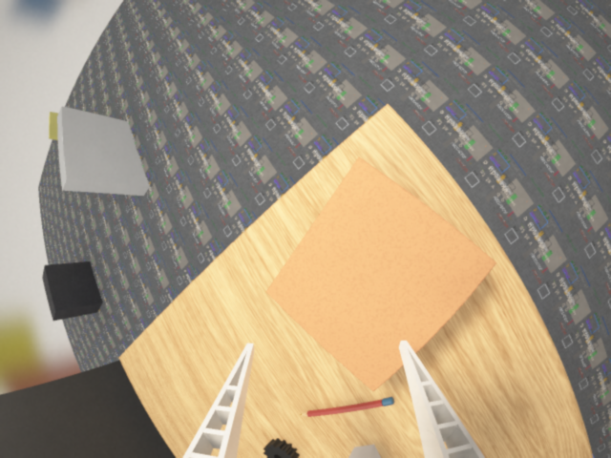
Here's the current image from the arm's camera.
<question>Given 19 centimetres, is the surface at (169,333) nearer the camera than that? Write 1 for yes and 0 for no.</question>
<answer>0</answer>
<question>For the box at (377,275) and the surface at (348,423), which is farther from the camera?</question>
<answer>the surface at (348,423)</answer>
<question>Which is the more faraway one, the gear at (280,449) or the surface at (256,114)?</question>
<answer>the surface at (256,114)</answer>
